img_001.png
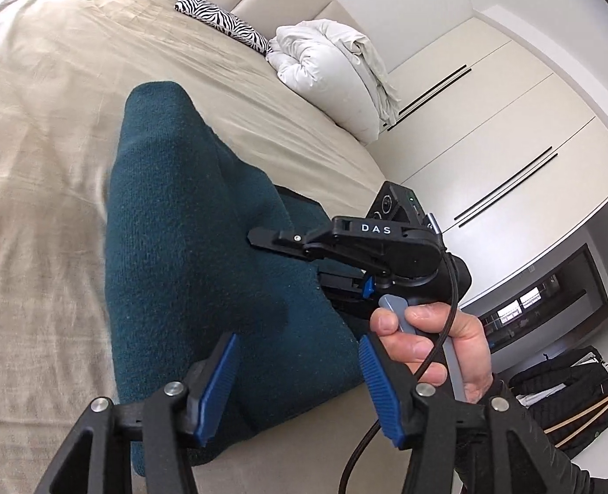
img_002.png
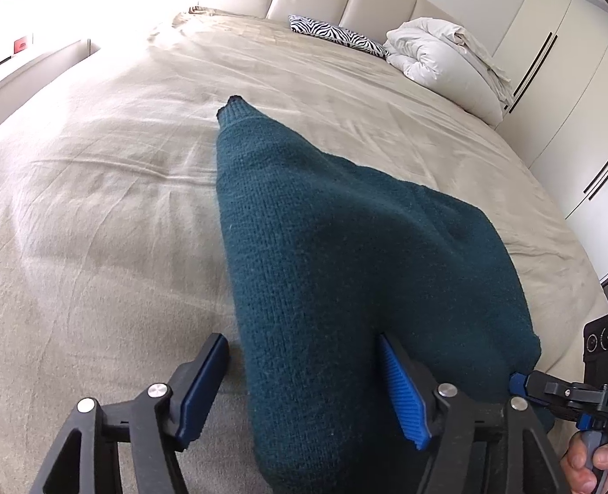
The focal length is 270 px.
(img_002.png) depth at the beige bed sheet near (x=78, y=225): 4.7 inches
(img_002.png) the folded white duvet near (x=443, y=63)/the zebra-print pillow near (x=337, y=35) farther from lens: The zebra-print pillow
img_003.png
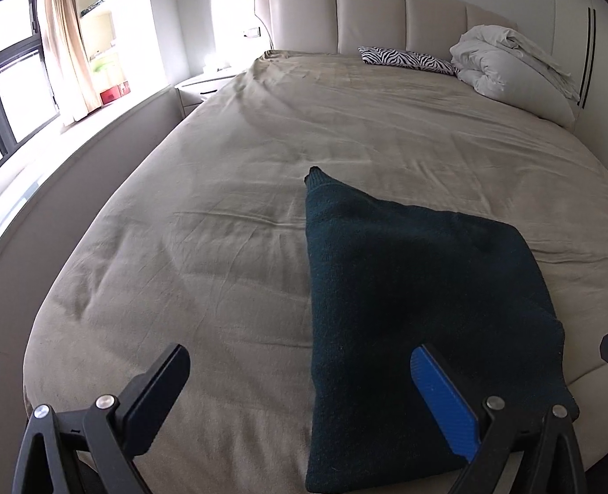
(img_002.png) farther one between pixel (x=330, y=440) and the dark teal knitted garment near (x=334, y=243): The dark teal knitted garment near (x=334, y=243)
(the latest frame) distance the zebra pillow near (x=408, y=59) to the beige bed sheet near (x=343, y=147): 50.5 inches
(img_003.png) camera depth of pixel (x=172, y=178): 15.1 inches
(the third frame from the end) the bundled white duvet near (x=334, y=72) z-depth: 36.1 inches
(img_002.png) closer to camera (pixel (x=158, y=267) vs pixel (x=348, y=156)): Pixel (x=158, y=267)
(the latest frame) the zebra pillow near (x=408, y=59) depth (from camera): 46.0 inches
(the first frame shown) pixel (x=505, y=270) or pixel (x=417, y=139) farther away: Pixel (x=417, y=139)
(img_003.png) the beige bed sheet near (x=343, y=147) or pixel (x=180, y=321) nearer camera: Pixel (x=180, y=321)
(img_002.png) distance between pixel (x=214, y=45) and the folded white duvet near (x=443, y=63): 39.0 inches
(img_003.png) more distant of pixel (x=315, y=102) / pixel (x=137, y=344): Pixel (x=315, y=102)
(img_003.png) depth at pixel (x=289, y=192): 13.2 inches
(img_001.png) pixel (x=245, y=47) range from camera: 39.0 inches
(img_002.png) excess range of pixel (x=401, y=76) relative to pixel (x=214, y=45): 20.2 inches
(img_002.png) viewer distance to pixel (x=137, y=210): 5.5 inches
